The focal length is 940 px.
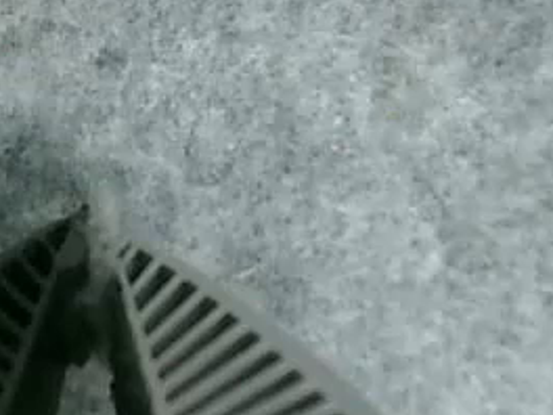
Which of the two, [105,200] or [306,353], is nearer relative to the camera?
[306,353]

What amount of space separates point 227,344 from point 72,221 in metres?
0.035

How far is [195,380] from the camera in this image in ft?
0.321

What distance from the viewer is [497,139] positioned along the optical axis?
127 millimetres

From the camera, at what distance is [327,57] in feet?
0.416

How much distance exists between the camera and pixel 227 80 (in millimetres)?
127

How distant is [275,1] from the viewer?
0.126m

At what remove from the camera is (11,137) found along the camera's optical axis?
128mm

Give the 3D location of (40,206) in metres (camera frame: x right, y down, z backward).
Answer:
(-0.032, 0.000, -0.128)

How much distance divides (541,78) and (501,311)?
30mm

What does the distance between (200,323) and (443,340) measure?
0.037 m

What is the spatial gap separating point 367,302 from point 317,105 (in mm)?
26

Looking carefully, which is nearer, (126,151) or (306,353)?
(306,353)

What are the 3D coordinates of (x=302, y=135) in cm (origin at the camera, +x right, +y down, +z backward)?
(0.4, -1.0, -12.7)

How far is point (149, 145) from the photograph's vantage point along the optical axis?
0.128 metres

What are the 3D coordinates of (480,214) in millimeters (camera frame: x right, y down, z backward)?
(26, 1, -127)

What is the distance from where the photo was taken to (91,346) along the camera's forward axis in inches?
4.77

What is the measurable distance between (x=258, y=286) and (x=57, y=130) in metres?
0.034

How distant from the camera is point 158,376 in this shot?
98 millimetres

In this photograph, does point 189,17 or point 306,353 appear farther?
point 189,17

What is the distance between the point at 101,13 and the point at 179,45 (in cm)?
1.2
